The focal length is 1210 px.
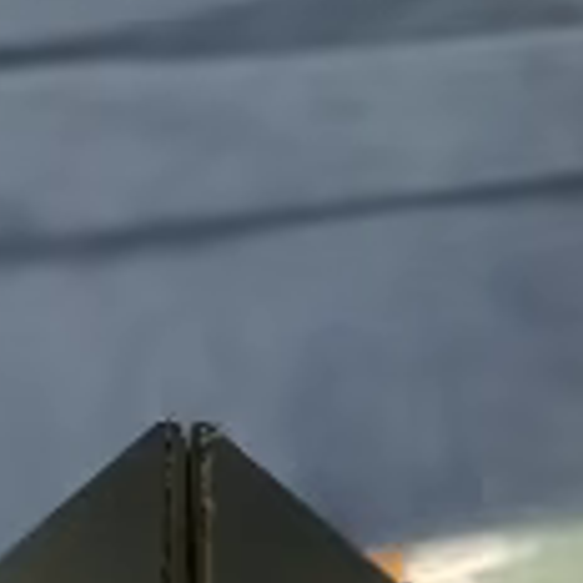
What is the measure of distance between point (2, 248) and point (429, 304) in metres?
0.140

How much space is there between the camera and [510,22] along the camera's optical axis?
369 millimetres

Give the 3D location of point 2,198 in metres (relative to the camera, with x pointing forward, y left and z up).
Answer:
(0.268, 0.065, 0.021)

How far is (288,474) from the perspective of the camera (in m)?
0.331

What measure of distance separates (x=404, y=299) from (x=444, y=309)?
0.67 inches

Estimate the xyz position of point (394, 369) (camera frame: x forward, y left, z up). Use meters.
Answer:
(0.354, -0.030, -0.023)

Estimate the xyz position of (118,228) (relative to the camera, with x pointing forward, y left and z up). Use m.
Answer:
(0.288, 0.042, 0.015)

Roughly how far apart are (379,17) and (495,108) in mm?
53

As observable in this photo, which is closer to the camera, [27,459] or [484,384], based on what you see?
[27,459]

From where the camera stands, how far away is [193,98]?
299 mm

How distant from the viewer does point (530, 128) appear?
37.9 cm

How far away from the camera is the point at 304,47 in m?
0.321

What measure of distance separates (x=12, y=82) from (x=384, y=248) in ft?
0.407

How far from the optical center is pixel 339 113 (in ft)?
1.084

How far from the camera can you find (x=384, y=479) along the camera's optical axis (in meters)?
0.355

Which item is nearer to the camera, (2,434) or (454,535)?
(2,434)

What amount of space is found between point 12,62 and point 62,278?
0.167ft

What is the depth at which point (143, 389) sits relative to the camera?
297 mm

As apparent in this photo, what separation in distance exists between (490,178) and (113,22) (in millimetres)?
138

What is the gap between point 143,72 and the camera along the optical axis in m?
0.289
